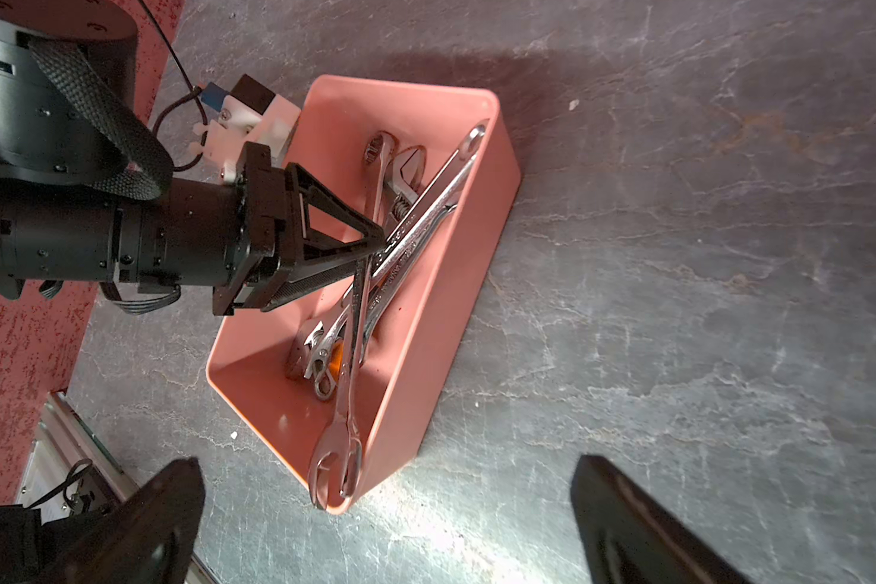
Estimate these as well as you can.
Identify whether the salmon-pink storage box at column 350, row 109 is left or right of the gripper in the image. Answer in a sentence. Aligning the TCP with the salmon-pink storage box at column 350, row 109 requires a shift to the left.
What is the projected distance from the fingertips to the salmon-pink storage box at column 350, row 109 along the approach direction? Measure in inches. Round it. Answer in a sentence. The forward distance from the fingertips along the gripper's pointing direction to the salmon-pink storage box at column 350, row 109 is 11 in.
